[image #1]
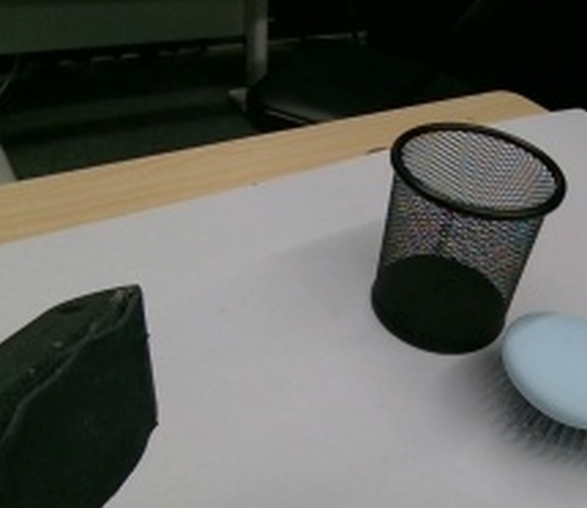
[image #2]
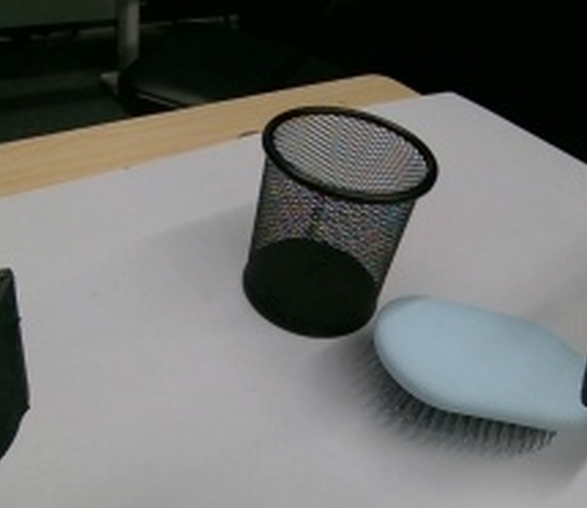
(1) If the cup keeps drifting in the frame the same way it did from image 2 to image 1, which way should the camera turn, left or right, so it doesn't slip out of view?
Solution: right
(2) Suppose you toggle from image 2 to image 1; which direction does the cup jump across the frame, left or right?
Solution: right
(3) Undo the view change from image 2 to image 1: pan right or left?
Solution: right
